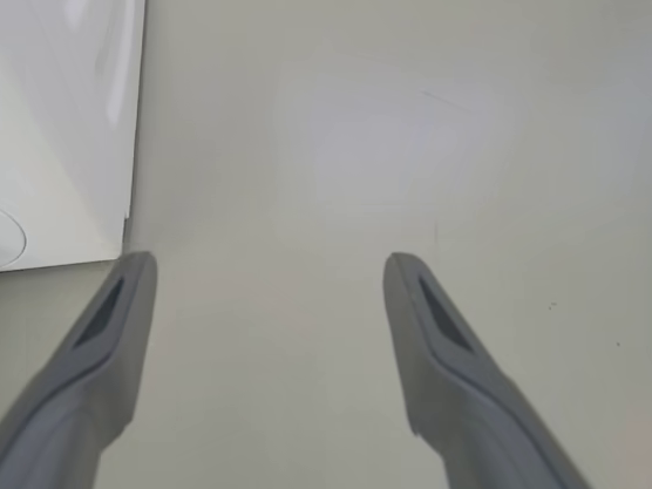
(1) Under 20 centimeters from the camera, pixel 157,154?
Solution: No.
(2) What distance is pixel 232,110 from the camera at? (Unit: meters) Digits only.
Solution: 0.502
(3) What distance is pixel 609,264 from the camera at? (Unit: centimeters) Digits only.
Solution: 42.7
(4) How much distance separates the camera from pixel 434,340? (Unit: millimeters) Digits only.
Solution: 88
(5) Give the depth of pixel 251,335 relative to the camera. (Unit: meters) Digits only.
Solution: 0.397
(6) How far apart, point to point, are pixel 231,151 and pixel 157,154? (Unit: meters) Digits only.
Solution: 0.064
